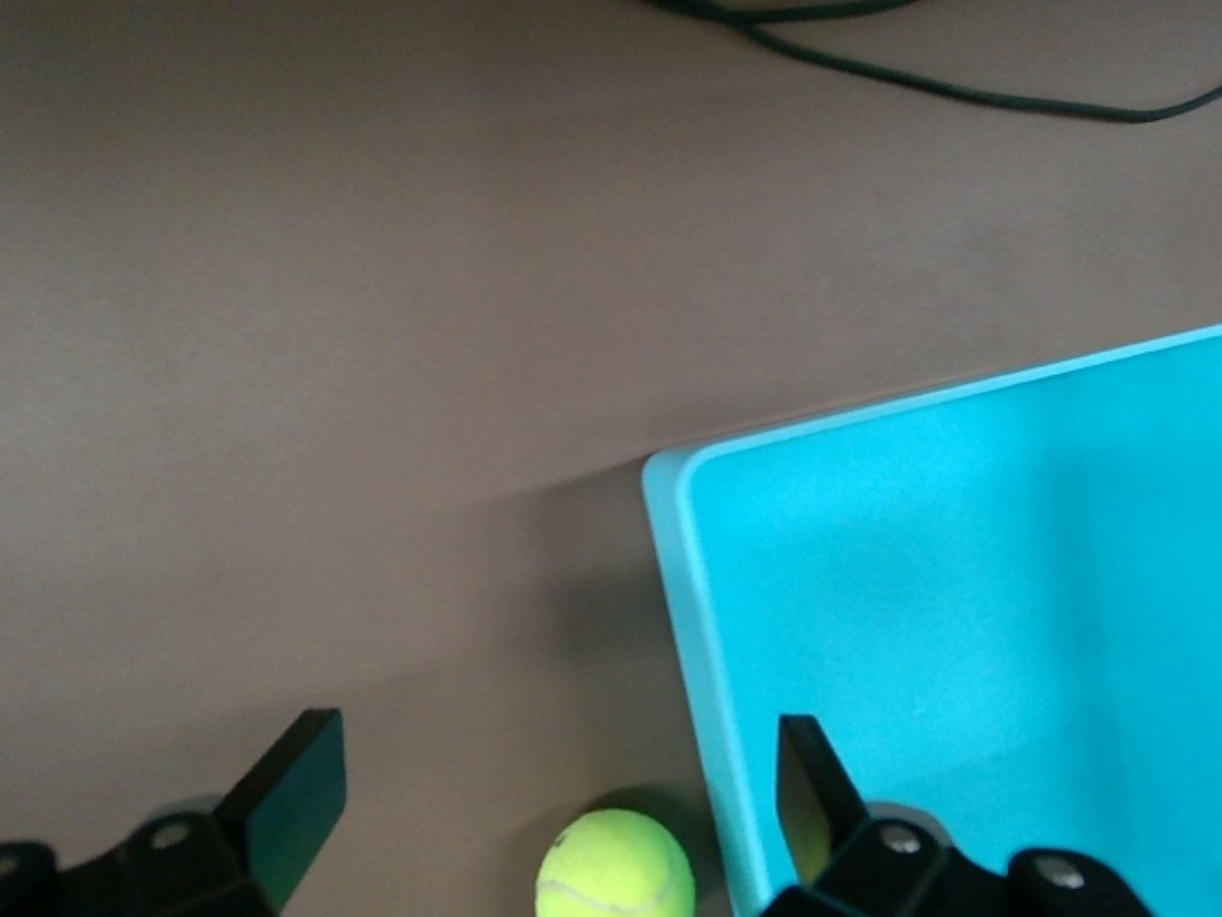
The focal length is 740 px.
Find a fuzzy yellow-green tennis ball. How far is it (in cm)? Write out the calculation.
Location: (617, 864)
Edge pixels: (543, 863), (688, 863)
Size in the image = 688 - 543 = 145 px
Physical size ≈ 6.2 cm
Distance from the camera = focal length * physical size / size in the image = 740 * 6.2 / 145 = 31.6 cm
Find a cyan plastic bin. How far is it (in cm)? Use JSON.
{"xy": [969, 574], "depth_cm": 36.5}
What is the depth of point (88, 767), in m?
0.299
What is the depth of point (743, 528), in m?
0.342
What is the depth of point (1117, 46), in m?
0.365
